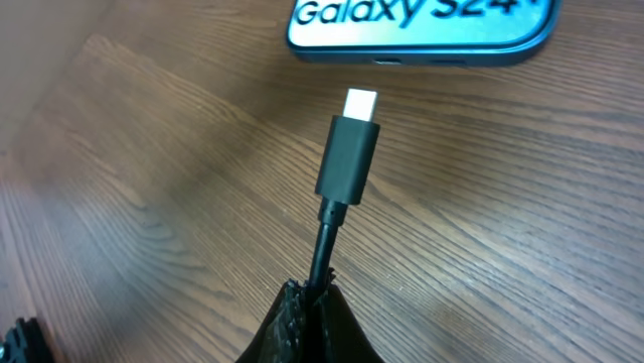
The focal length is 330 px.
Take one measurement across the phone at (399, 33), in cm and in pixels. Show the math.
True span ≈ 7.4 cm
Edge pixels: (287, 33), (550, 33)
Span in pixels = 550 − 287 = 263 px
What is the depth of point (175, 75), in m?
0.479
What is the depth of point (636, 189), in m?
0.208
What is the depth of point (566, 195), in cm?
22.3
